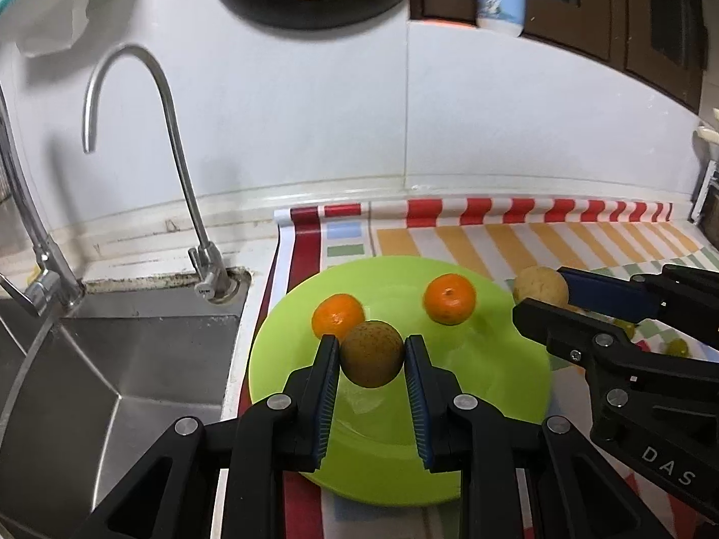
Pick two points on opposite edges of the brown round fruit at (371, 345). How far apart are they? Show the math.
Real span ≈ 2.6 cm
Opposite edges: (371, 321), (371, 387)
Apparent span = 387 - 321 = 66 px
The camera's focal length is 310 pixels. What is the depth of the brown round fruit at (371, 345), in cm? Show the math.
Depth = focal length · real span / apparent span = 310 · 2.6 / 66 = 12.2 cm
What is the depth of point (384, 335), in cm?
11.5
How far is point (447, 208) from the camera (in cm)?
36.2
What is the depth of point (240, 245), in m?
0.362
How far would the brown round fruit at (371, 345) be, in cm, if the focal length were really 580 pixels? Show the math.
Depth = focal length · real span / apparent span = 580 · 2.6 / 66 = 22.8 cm
